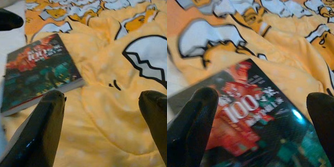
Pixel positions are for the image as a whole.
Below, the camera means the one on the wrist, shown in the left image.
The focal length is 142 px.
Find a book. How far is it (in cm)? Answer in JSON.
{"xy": [37, 77], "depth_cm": 26.7}
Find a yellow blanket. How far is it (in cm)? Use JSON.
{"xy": [127, 104], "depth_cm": 21.8}
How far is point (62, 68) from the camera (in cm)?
26.8
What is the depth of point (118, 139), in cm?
20.2
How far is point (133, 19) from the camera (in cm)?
43.0
